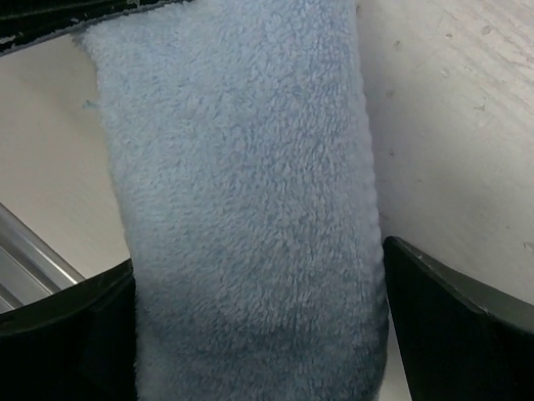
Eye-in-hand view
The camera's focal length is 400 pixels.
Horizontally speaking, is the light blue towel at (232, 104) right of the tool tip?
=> No.
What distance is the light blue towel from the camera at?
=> 100mm.
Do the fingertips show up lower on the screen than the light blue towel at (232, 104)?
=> Yes.
